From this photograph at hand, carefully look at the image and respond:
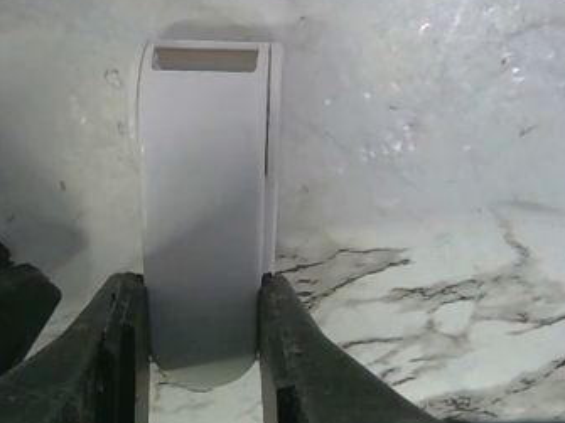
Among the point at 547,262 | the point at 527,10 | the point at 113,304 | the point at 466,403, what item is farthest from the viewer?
the point at 466,403

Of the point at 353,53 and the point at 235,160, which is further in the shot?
the point at 353,53

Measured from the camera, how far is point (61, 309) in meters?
0.179

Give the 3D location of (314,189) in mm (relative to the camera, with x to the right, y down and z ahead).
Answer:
(7, -5, 162)

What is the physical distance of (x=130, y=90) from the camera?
15.0cm

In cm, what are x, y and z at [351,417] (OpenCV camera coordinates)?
(0.7, 2.1, 7.7)

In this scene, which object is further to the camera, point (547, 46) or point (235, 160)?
point (547, 46)

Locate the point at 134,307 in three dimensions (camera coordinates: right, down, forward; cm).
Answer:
(-2.5, 1.6, 12.2)

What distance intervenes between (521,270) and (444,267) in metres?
0.018

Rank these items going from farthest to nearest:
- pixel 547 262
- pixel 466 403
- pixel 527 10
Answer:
pixel 466 403 → pixel 547 262 → pixel 527 10

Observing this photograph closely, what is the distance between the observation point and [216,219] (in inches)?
5.02

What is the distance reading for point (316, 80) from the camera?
150 millimetres

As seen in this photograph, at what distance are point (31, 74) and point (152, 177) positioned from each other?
1.78 inches

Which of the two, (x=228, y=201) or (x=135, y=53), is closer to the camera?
(x=228, y=201)

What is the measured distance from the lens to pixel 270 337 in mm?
109

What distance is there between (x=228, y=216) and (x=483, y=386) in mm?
96

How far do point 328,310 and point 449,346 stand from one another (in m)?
0.031

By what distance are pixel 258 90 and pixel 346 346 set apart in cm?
8.2

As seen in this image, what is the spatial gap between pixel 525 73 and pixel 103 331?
0.317ft

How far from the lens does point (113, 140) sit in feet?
0.513

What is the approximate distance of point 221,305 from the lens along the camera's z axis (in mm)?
134

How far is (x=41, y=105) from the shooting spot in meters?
0.153

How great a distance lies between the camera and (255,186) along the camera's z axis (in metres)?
0.126
